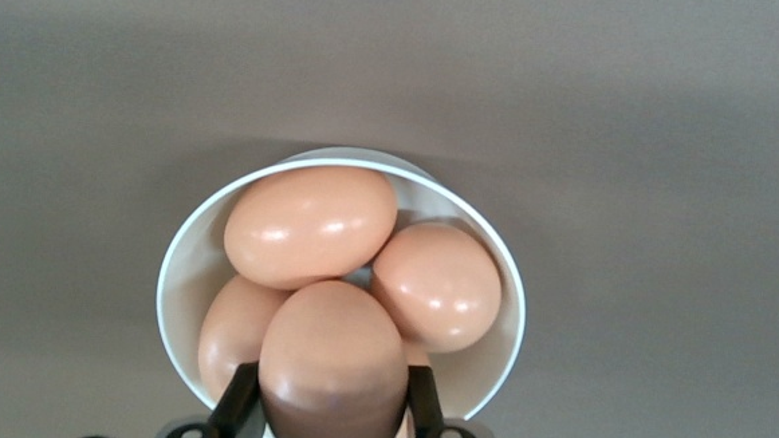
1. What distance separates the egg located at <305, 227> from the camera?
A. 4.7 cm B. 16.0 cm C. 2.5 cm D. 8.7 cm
B
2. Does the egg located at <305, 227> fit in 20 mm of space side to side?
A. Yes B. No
B
